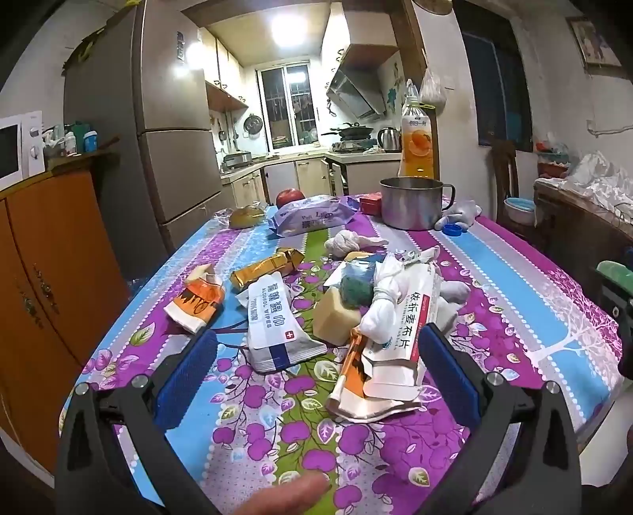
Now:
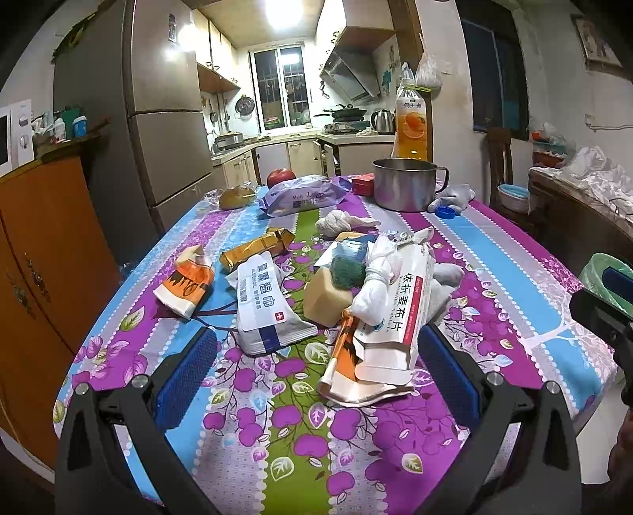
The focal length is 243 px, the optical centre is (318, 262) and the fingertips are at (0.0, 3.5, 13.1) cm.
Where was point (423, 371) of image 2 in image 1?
[430, 387]
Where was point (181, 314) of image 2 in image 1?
[191, 331]
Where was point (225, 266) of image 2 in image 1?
[236, 285]
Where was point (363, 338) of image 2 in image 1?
[372, 356]
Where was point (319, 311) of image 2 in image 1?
[328, 330]
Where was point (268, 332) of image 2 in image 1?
[278, 350]
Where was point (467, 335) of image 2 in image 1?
[474, 351]
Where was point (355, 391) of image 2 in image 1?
[363, 407]
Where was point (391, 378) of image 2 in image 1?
[399, 395]
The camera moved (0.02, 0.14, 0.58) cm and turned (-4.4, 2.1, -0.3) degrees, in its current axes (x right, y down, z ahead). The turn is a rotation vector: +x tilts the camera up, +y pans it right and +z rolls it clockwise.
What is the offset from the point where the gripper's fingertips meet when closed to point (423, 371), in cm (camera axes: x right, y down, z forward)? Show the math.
In image 1: (430, 387)
Lens distortion: too large to triangulate
Depth by eye ≈ 18.0 cm
Right of the camera ≈ 9.0 cm
Down from the camera ≈ 9.4 cm
From the fingertips = (right, down, depth) - fingertips = (9.0, 9.4, 18.0) - (0.0, 3.5, 13.1) = (9.0, 5.9, 4.9) cm
Between the fingers? no
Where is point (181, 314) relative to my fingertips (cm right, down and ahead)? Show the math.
In image 1: (191, 331)
Lens distortion: too large to triangulate
Depth by eye ≈ 25.1 cm
Right of the camera ≈ -16.4 cm
Down from the camera ≈ 6.2 cm
From the fingertips = (right, down, depth) - fingertips = (-16.4, 6.2, 25.1) - (0.0, 3.5, 13.1) = (-16.4, 2.7, 12.0) cm
Between the fingers? no
